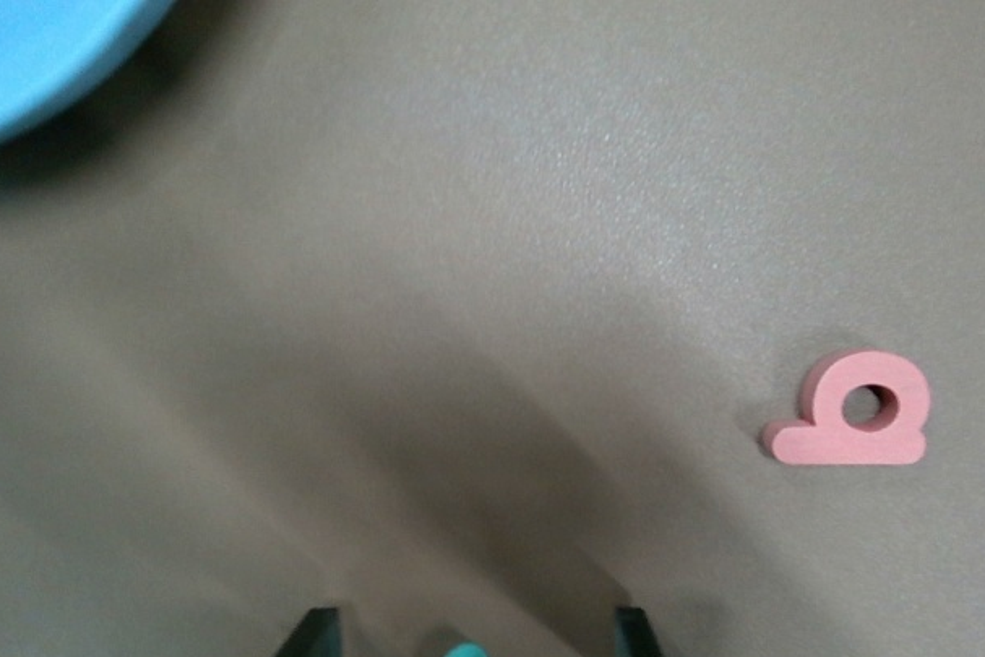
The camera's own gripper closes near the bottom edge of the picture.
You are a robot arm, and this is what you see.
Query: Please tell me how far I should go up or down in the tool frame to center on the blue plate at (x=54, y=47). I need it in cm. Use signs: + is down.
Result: -13.2
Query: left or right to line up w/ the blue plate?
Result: left
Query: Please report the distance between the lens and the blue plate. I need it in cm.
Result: 11.8
